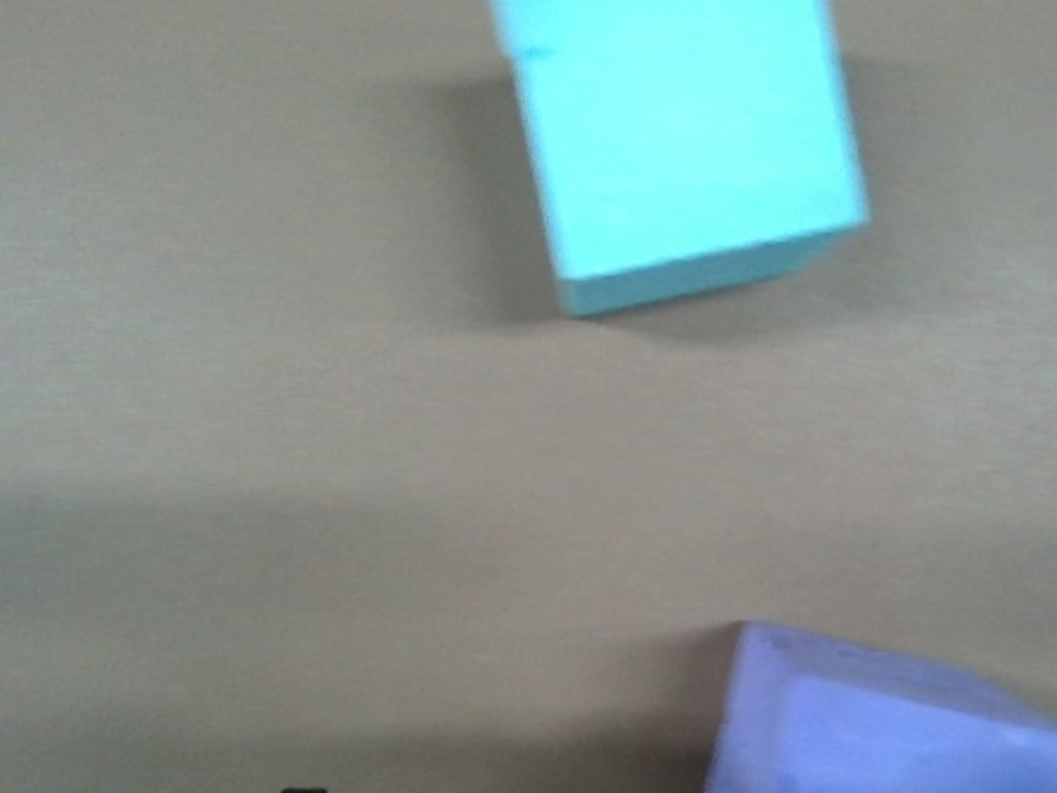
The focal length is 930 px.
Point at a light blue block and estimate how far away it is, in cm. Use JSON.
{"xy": [669, 49], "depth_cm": 17.3}
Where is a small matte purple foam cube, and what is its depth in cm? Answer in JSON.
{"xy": [835, 727], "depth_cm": 18.4}
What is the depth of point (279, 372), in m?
0.226
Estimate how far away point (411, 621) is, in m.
0.231
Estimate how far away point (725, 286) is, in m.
0.230
